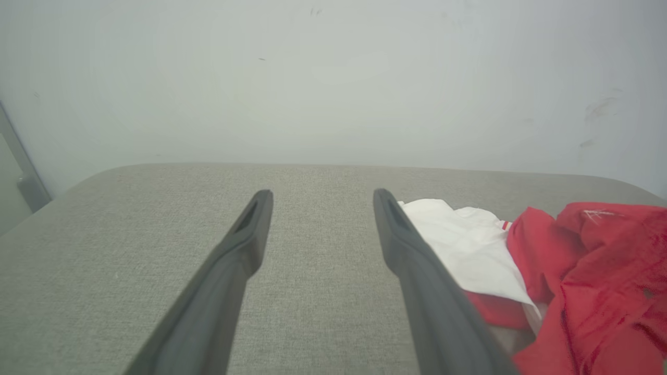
Prompt: How far does the camera sit from the point at (514,142)? Tell me briefly.
Response: 25.3 in.

Prompt: What's the z-distance of the garment at (546,271) from the camera? Answer in a sentence.
Response: It's about 7.9 in away.

Prompt: The garment at (546,271) to the point at (543,19), how far? Tell me briefly.
Response: Roughly 22.7 in.

Prompt: Estimate how far from the lens the point at (543,19) is. Answer in a sentence.
Response: It's 19.9 in away.

Prompt: Tell me the distance between the point at (528,267) and the point at (110,70). Tell me briefly.
Response: Roughly 29.9 in.

Prompt: Is distance camera to the point at (528,267) smaller than 6 in? (Y/N)
Response: N

Prompt: Give me the depth of the point at (322,57). Tell me briefly.
Response: 20.6 in from the camera.

